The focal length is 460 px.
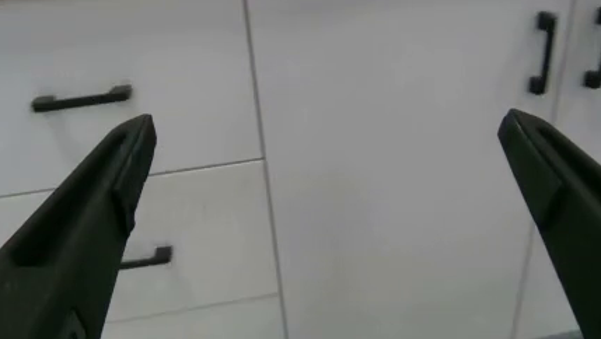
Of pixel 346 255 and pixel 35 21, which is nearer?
pixel 35 21

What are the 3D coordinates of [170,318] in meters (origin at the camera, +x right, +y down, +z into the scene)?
(-0.184, 0.210, 0.654)

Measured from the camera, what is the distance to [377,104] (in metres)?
0.564

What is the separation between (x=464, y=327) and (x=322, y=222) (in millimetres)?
345

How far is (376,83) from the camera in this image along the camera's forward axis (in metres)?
0.551

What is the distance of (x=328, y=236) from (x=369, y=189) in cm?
8.6

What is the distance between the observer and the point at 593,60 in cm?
59.7

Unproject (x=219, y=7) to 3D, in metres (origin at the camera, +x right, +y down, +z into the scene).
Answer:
(-0.086, -0.172, 0.483)

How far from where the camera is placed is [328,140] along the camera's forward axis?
573 millimetres

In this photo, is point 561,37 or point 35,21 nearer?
point 35,21

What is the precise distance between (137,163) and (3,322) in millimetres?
53

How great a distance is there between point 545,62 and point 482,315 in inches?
16.98

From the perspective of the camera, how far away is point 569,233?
0.102 metres

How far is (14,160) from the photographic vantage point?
52.4 centimetres

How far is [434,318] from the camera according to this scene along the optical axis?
2.465 ft

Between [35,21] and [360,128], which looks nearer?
[35,21]

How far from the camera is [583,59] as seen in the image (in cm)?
59.4

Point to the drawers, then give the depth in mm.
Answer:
(62, 52), 480 mm
